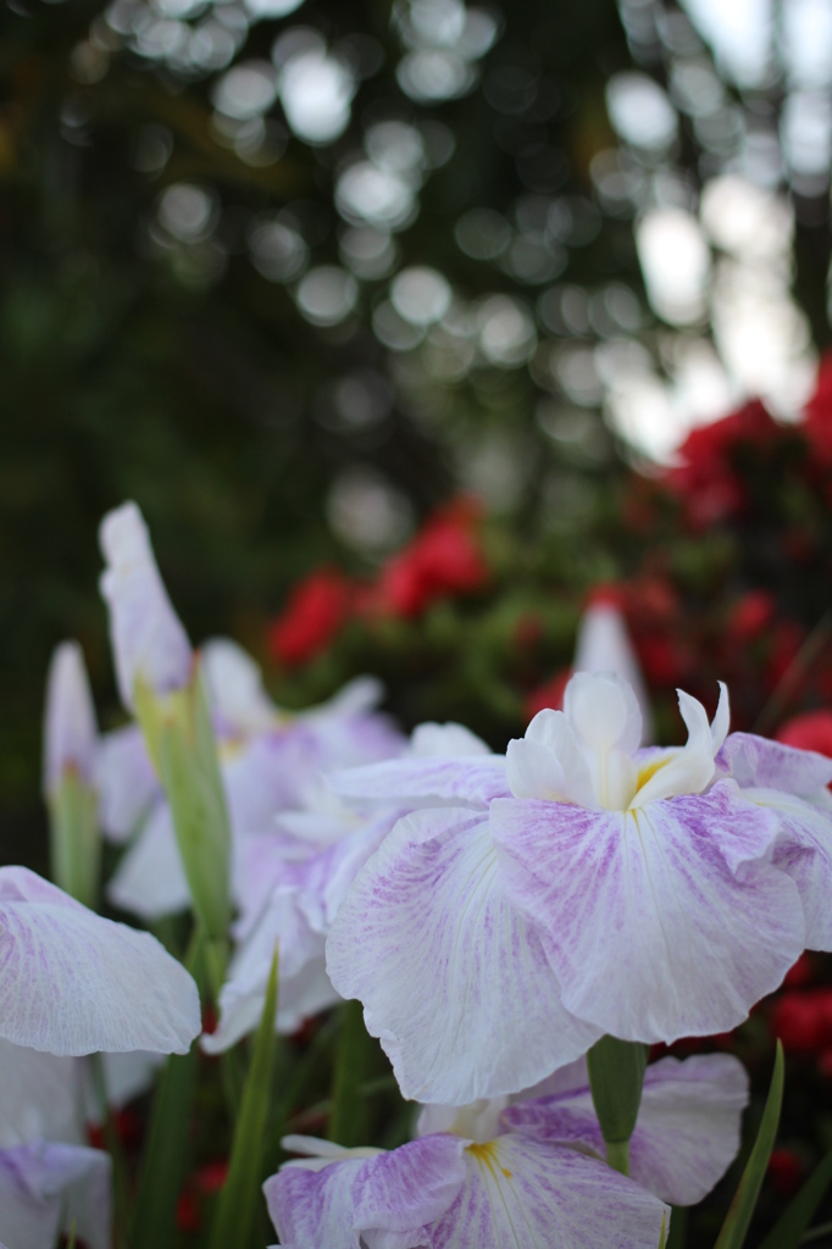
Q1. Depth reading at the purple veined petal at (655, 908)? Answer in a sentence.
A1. The depth at the purple veined petal at (655, 908) is 35.1 cm.

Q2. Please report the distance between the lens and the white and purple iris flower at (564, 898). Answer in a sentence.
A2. Seen from the camera, the white and purple iris flower at (564, 898) lies at a depth of 35.4 cm.

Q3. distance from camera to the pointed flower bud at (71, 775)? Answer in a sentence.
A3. From the lens, the pointed flower bud at (71, 775) is about 55.8 cm away.

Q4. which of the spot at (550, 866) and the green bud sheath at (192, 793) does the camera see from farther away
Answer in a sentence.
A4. Of the spot at (550, 866) and the green bud sheath at (192, 793), the camera is farther from the green bud sheath at (192, 793).

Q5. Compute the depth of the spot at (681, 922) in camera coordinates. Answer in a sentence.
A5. In this image, the depth of the spot at (681, 922) is roughly 34.8 cm.

